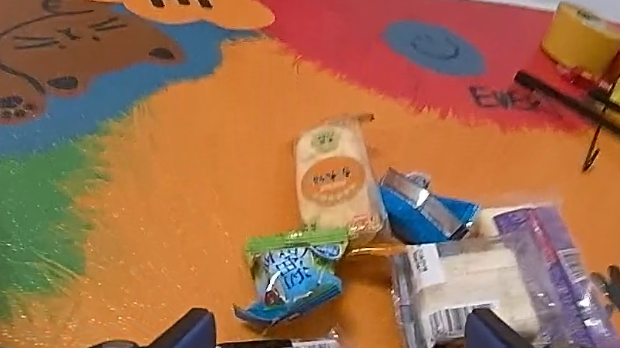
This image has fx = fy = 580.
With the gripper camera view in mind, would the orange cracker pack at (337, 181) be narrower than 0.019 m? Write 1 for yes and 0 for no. 0
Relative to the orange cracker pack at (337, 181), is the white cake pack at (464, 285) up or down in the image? Down
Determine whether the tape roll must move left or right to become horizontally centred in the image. Left
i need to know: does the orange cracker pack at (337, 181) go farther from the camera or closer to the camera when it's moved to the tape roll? Farther
